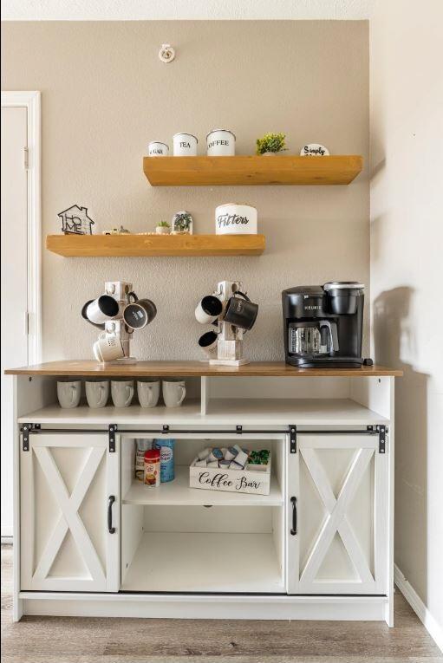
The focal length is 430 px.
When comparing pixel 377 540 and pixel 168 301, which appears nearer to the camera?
pixel 377 540

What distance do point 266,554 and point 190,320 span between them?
46.4 inches

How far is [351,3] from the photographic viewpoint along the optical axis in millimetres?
2137

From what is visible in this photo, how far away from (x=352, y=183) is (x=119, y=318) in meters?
1.39

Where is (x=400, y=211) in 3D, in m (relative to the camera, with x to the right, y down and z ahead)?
(0.81, -0.54, 1.94)

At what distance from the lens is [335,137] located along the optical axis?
2.25m

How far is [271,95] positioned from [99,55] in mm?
927

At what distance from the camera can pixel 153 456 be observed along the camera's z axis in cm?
188

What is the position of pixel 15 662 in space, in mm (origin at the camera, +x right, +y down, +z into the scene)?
(-756, 1214, 1575)

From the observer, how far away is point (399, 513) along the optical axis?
1.97m

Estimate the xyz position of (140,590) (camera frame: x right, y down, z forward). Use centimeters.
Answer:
(-32, 104, 173)

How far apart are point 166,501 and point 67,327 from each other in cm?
106

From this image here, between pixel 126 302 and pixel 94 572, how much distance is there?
45.0 inches

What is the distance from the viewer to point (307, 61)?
224cm

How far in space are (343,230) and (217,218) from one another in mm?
693

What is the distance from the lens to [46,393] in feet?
6.62

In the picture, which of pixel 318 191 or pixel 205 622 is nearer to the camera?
pixel 205 622

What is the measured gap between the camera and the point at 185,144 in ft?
6.79

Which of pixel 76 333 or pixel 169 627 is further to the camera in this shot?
pixel 76 333

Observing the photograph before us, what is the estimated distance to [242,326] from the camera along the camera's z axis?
6.23 ft

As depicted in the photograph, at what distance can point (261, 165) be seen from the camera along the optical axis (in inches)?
80.0
